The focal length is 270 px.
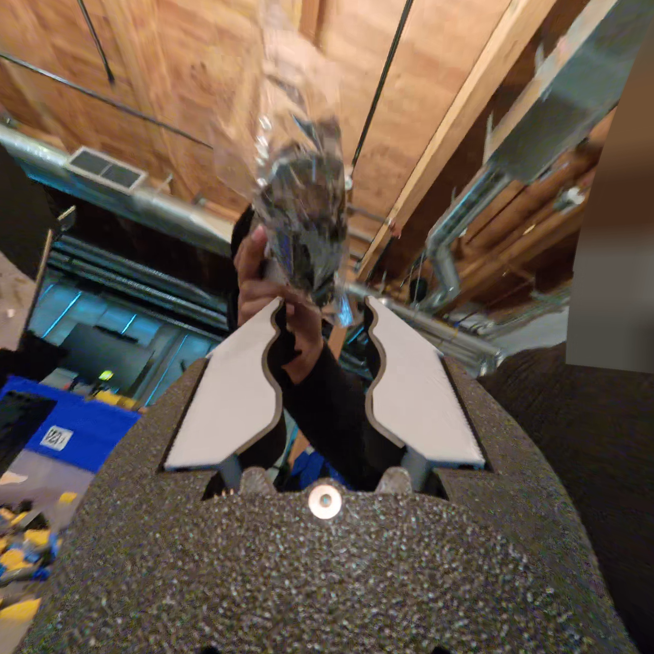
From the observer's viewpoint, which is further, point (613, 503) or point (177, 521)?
point (613, 503)

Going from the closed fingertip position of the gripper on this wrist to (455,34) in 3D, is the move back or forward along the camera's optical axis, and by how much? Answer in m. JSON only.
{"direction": "forward", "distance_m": 1.617}

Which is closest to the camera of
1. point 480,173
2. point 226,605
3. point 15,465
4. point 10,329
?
point 226,605

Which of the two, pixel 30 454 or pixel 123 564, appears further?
pixel 30 454

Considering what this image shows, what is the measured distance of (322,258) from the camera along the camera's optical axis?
13.9 centimetres

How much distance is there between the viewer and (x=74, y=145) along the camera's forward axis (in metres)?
3.182

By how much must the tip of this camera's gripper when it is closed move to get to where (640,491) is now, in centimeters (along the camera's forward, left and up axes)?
(3.6, -21.5, -12.8)

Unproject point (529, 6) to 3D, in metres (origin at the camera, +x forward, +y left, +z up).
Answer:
(1.367, -1.007, 1.594)

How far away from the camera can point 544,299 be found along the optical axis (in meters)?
2.633

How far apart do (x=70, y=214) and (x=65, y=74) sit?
2000 millimetres

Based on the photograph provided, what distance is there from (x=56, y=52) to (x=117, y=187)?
134.2 centimetres

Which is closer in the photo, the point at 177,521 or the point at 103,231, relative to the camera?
the point at 177,521

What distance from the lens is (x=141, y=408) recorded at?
4.421m

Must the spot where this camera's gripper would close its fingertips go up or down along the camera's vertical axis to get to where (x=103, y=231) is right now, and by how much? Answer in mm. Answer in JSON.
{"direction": "up", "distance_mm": 1626}

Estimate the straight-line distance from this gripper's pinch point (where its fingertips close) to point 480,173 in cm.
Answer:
212.5

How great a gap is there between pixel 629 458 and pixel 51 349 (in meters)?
2.632

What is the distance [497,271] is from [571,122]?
4.925 ft

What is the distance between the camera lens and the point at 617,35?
1.093 metres

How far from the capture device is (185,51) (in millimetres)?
2297

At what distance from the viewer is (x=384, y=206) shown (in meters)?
3.012

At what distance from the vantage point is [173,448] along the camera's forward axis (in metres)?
0.065

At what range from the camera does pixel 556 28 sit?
5.332ft

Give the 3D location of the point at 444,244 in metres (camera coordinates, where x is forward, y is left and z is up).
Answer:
(2.281, -0.979, 0.690)

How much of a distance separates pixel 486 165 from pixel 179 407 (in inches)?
81.93

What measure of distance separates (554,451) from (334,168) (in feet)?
0.983

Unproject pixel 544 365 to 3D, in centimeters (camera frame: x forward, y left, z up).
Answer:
(31.9, -25.3, -4.5)

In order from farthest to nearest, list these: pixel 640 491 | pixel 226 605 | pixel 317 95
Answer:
pixel 640 491, pixel 317 95, pixel 226 605
